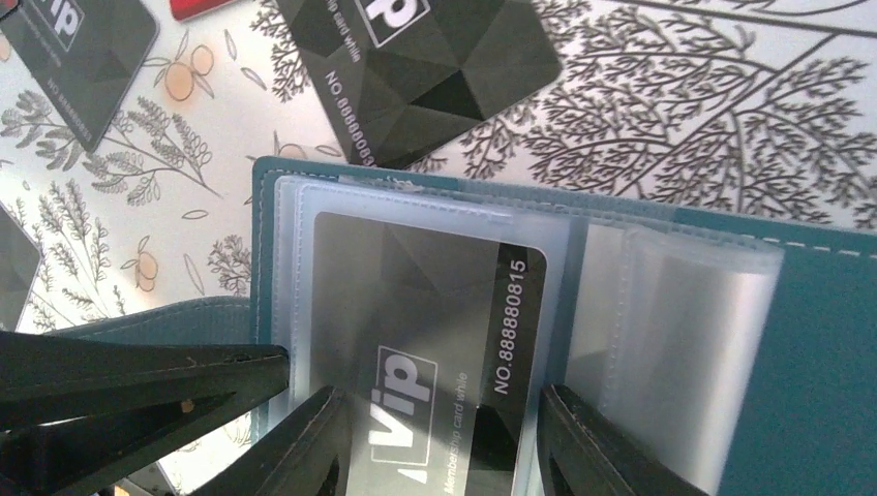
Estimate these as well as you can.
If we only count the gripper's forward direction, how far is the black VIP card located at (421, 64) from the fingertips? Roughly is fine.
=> Approx. 0.04 meters
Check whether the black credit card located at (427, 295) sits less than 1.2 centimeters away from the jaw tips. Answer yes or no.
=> No
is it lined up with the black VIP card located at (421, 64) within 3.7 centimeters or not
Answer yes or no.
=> No
